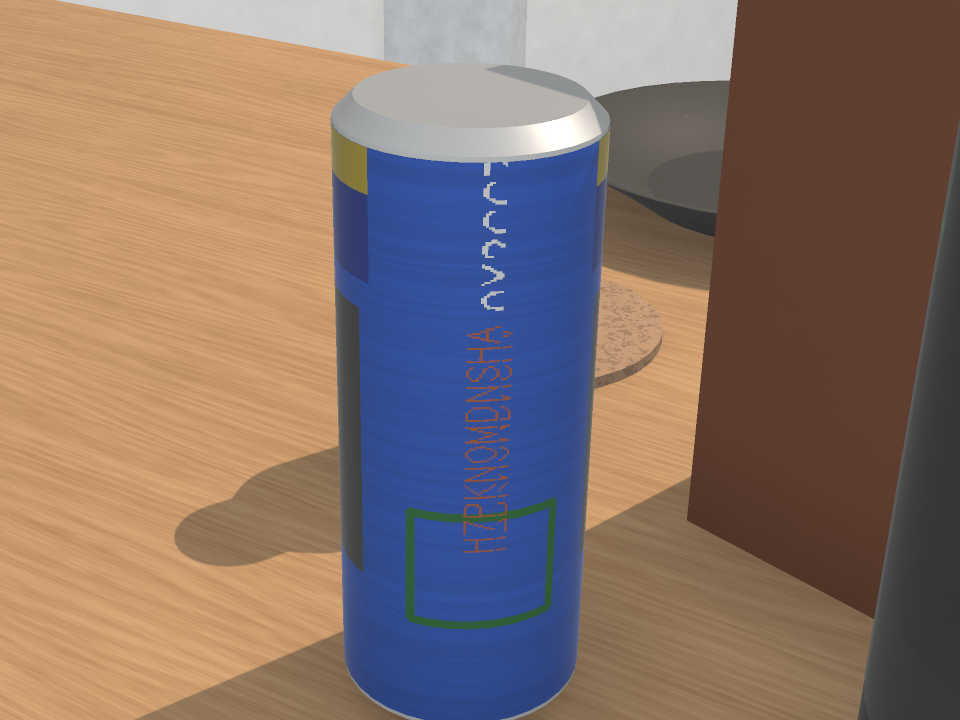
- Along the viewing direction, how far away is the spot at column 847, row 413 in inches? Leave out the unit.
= 13.4
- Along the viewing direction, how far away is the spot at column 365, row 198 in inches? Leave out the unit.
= 10.4
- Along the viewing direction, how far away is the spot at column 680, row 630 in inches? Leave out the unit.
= 13.6
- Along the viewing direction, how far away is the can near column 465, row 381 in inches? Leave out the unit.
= 10.7
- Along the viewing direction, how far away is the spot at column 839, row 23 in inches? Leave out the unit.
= 12.3
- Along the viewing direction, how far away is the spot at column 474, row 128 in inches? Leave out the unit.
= 10.0
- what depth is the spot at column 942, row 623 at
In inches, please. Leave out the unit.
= 8.9
